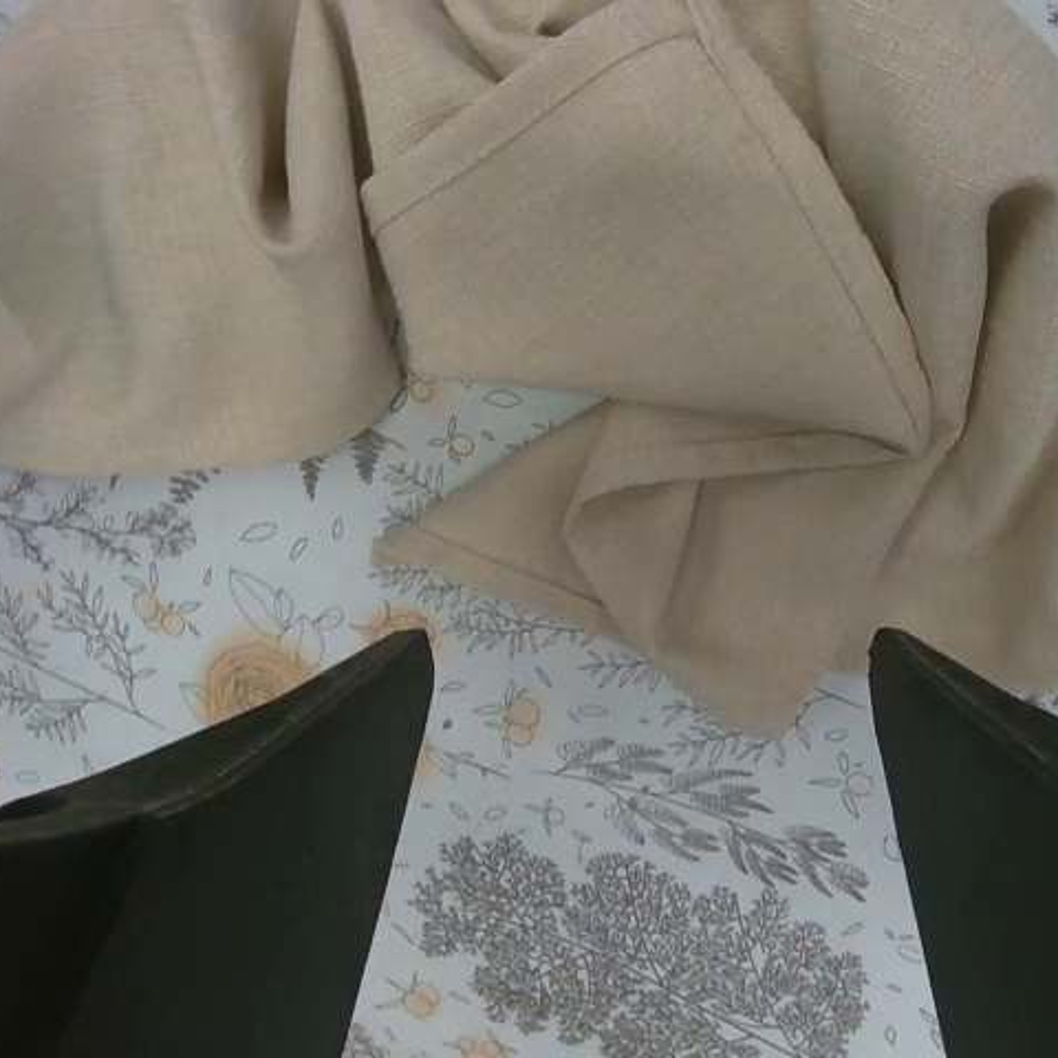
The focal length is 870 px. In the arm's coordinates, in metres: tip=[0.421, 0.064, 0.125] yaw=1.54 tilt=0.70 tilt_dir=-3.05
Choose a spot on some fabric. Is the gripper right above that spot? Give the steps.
Fabric: pixel (915, 364)
Going straight down, the gripper lands at: (685, 551)
Error right in the picture: about 0.054 m
Error up in the picture: about 0.050 m
Picture right, in the arm's axes = (cos(yaw), sin(yaw)) = (cos(1.54), sin(1.54)) = (0.031, 1.000)
Picture up, in the arm's axes = (-sin(yaw), cos(yaw)) = (-1.000, 0.031)
Move = error right * picture right + error up * picture up = 0.054 * (0.031, 1.000) + 0.050 * (-1.000, 0.031) = (-0.048, 0.056) m
Target = tip + move = (0.421, 0.064) + (-0.048, 0.056) = (0.373, 0.120) m
Distance to move = sqrt((-0.048)^2 + 0.056^2) = 0.074 m
Lined up (within 0.02 m)? 0.074 >= 0.02, so no
